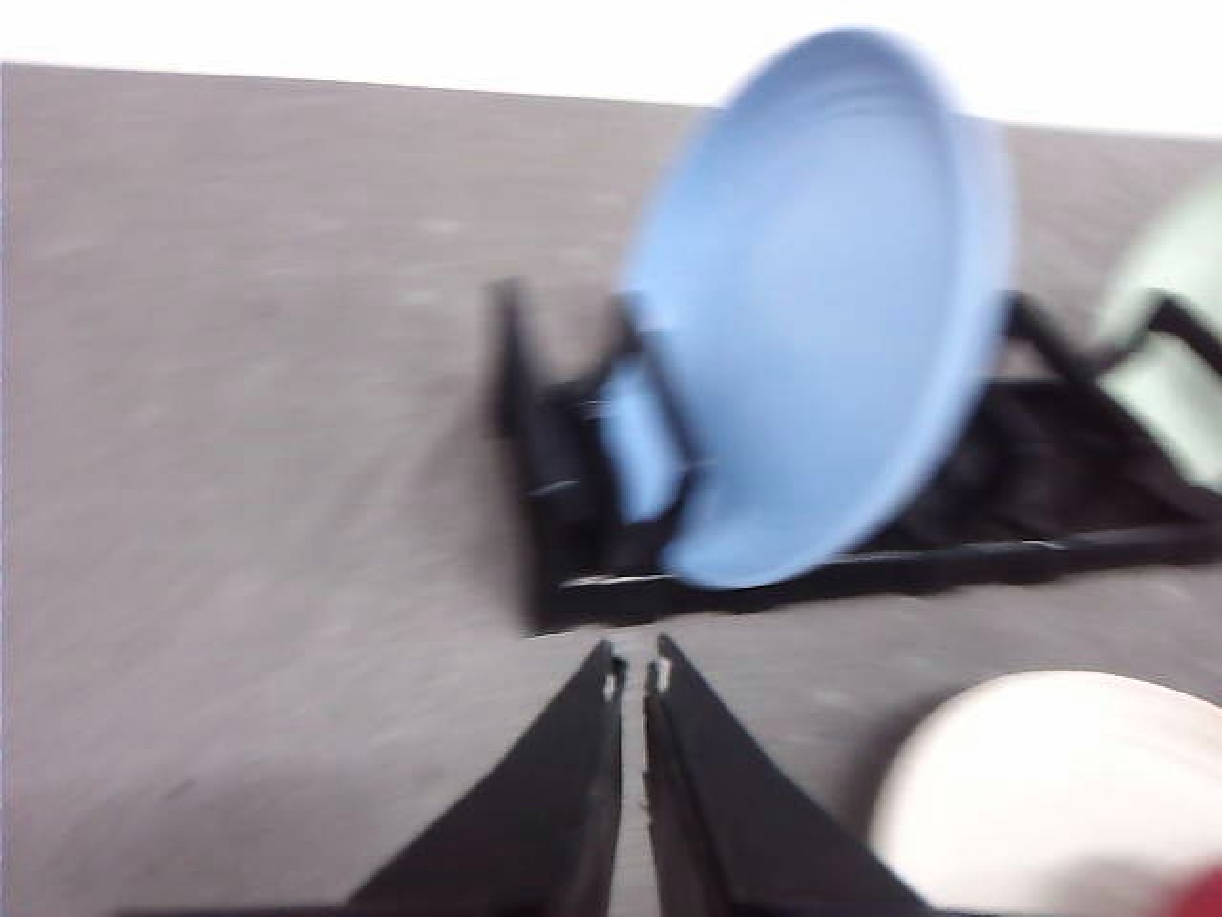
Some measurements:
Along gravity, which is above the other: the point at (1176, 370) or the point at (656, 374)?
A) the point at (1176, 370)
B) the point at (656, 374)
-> B
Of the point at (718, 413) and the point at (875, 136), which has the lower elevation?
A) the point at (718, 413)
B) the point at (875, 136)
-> A
